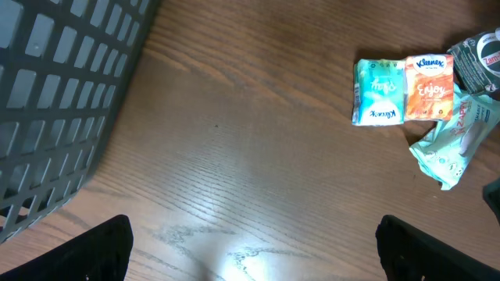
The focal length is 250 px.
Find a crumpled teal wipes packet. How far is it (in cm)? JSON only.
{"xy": [455, 140], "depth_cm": 28.1}
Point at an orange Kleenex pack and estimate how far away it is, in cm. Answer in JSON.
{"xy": [429, 87], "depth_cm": 28.0}
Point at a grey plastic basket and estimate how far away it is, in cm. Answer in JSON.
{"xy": [54, 101], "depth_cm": 19.1}
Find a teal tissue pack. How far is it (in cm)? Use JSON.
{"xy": [380, 92], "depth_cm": 28.2}
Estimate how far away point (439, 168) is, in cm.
28.8
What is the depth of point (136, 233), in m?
0.343
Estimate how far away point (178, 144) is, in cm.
33.0
